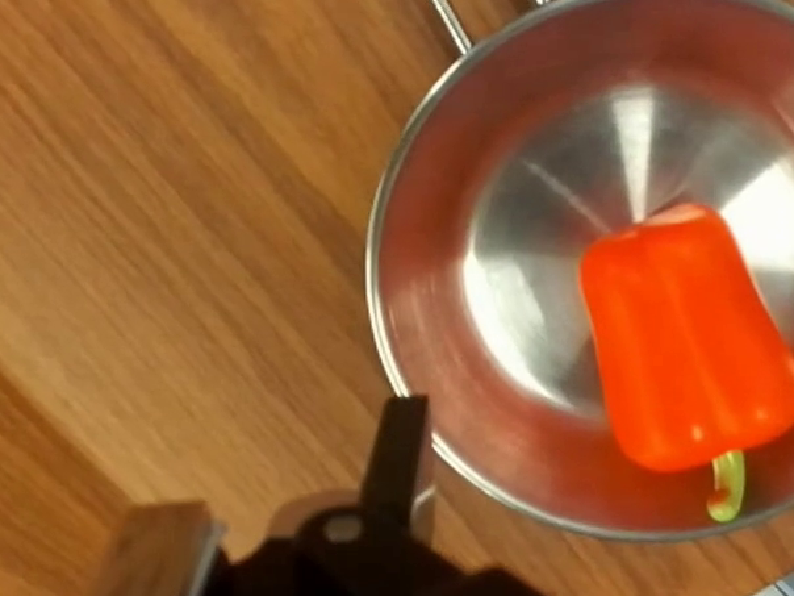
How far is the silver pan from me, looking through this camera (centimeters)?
25.1

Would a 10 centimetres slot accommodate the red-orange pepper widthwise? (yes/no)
yes

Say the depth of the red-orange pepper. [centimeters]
22.1

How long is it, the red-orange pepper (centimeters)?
6.9

